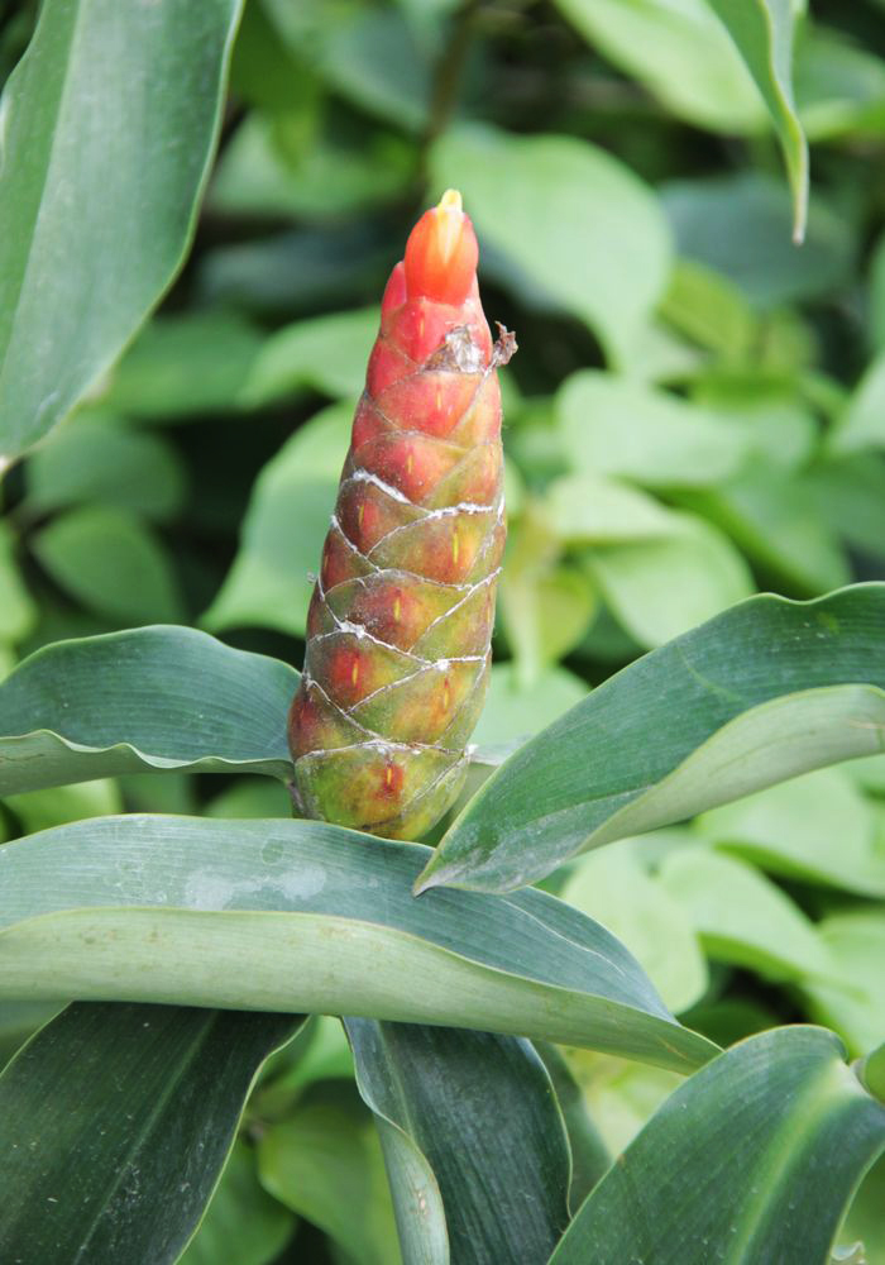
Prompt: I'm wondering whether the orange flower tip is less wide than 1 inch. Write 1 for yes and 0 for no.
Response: 1

